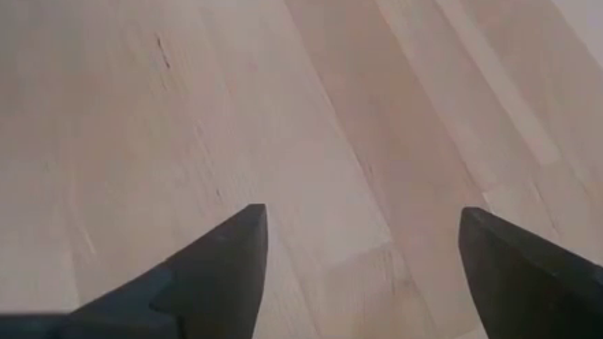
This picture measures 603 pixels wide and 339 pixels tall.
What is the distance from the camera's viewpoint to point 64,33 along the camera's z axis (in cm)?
25.9

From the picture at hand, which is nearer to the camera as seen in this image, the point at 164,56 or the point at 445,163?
the point at 445,163

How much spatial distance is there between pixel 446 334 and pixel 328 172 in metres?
0.088

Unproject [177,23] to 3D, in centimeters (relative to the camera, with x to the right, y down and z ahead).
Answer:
(-7.0, -8.3, 25.6)

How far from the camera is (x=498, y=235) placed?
0.281 ft

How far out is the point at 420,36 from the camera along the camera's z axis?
0.242 m

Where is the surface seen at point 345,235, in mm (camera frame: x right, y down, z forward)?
(20, 30, 203)

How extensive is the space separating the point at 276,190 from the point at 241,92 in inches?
2.31

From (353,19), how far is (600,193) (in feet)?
0.508

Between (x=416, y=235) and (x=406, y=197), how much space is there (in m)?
0.019

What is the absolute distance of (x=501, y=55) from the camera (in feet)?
0.767

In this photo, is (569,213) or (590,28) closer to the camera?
(569,213)

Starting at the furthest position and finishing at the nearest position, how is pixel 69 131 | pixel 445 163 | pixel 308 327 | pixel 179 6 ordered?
1. pixel 179 6
2. pixel 69 131
3. pixel 445 163
4. pixel 308 327

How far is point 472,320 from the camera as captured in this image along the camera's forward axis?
18.6 cm

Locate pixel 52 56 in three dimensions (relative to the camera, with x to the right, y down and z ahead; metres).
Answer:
(-0.138, -0.063, 0.253)

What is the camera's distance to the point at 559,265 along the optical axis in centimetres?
7.2

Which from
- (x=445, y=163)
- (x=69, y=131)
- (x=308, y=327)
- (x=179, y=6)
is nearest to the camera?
(x=308, y=327)

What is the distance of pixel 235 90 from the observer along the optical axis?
23.6 centimetres

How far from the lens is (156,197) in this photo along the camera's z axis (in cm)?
21.7

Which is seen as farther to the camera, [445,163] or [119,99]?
[119,99]

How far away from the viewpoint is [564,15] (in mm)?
240

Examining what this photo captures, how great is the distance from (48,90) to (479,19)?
0.239m

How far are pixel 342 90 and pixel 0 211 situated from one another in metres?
0.177
